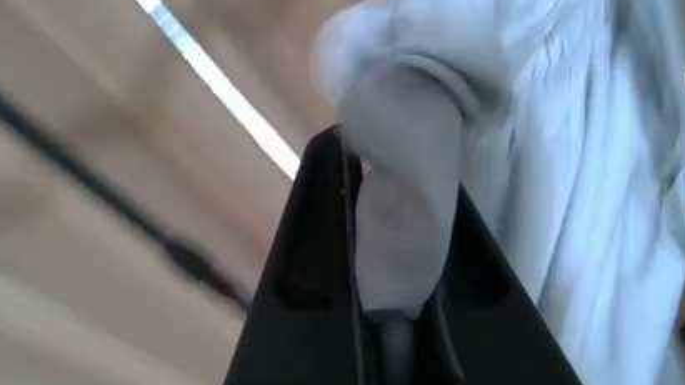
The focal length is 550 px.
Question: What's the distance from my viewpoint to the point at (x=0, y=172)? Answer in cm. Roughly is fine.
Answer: 57 centimeters

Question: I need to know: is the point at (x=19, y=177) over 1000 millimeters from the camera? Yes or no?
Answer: no

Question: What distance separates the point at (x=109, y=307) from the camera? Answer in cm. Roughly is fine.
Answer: 73 centimeters

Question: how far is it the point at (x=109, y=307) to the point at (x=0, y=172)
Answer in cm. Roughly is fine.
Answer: 24 centimeters

